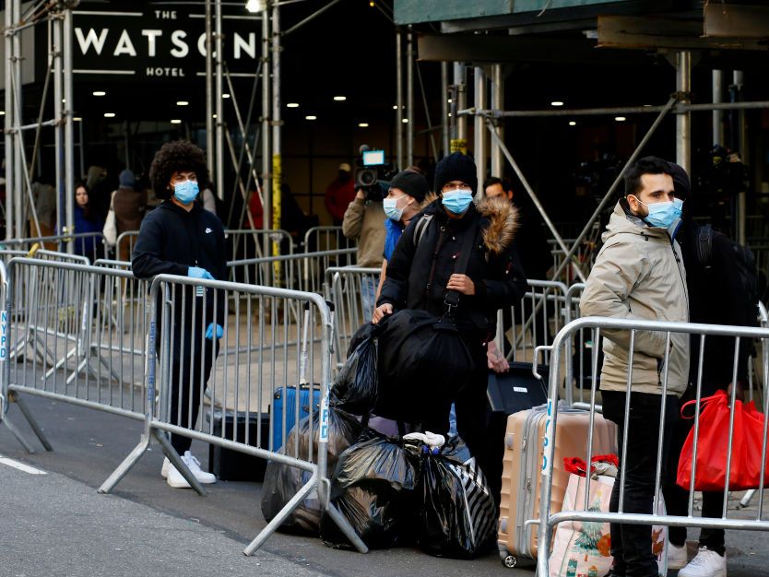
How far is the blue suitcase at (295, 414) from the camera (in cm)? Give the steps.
Endpoints: (279, 387), (279, 448)
Actual span ≈ 32.1 cm
Span in the image = 448 − 387 = 61 px
Focal length ≈ 2660 px
Depth = focal length × actual span / span in the image = 2660 × 32.1 / 61 = 1399.8 cm
